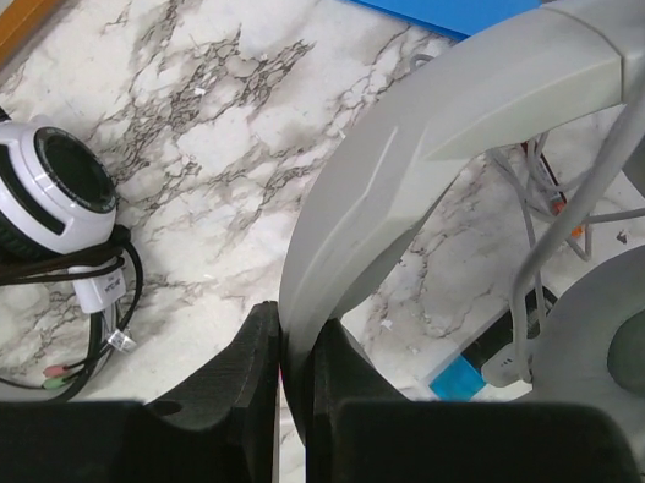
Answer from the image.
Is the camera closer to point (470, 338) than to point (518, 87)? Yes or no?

No.

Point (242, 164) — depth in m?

About 0.361 m.

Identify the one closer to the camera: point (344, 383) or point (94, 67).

Point (344, 383).

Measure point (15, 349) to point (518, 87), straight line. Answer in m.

About 0.428 m.

